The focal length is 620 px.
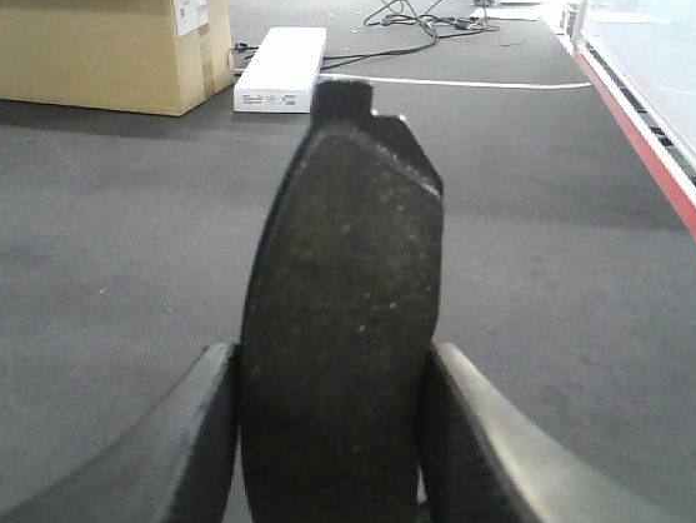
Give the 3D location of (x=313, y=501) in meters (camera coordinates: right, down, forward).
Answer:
(-0.007, 0.049, 0.130)

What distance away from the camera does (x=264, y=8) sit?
7.180 feet

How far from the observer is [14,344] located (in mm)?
529

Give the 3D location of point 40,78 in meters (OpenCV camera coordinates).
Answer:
(-0.555, -0.331, 1.091)

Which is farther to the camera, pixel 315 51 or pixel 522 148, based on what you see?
pixel 315 51

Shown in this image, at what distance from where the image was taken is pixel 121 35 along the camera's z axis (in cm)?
101.6

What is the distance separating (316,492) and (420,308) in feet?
0.146

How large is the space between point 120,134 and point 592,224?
725 mm

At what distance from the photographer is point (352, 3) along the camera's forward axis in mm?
2298

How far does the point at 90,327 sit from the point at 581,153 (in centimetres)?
75.0

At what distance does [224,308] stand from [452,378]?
50.0cm

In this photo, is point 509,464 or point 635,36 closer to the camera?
point 509,464

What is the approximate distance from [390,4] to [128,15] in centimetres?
145.8

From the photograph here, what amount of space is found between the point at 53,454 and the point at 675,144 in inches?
35.83

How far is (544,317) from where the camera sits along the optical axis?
0.583 metres

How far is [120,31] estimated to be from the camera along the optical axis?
39.86 inches

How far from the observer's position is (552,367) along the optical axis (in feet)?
1.715

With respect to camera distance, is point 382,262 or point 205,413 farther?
point 382,262

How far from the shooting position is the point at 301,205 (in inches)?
4.45

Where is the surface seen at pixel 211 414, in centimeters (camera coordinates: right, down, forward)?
(-2.0, 2.3, 9.3)

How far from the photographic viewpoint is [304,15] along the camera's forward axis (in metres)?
2.046

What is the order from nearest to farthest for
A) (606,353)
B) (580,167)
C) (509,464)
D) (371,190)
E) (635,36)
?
(509,464)
(371,190)
(606,353)
(580,167)
(635,36)

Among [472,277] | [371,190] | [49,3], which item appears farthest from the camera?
[49,3]
